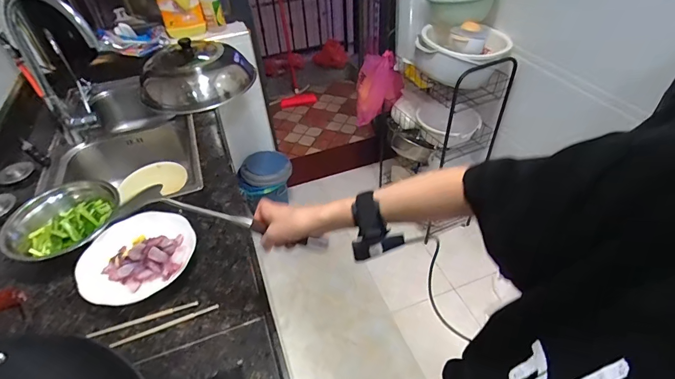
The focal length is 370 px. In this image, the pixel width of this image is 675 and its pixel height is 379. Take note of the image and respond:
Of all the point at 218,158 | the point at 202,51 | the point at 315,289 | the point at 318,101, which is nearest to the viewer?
the point at 218,158

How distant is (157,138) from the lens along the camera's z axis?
1.137 meters

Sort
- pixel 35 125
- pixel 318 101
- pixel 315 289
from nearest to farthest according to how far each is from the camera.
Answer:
pixel 35 125 < pixel 315 289 < pixel 318 101

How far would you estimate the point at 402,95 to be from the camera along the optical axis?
5.469ft

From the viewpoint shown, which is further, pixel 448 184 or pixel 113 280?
pixel 113 280

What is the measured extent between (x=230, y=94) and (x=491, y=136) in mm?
1024

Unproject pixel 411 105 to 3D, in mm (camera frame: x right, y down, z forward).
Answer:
(325, -368, 1618)

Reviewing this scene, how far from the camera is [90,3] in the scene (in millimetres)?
2081

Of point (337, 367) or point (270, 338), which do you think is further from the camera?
point (337, 367)

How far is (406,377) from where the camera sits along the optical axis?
1.288 meters

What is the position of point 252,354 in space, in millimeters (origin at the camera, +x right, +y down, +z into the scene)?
(-136, 263, 585)

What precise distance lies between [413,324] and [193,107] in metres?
1.106

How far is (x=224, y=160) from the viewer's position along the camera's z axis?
966 millimetres

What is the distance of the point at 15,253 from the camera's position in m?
0.677

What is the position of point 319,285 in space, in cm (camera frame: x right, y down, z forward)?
(-7.1, 39.1, 148.9)

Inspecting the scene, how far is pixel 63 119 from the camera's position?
1.038 m

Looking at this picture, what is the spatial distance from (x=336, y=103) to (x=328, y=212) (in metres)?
2.437

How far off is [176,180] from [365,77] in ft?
2.971

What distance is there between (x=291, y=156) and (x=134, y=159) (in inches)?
45.50

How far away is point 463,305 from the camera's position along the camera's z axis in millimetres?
1485

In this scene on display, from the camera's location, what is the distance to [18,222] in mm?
700

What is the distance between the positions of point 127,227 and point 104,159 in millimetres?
518
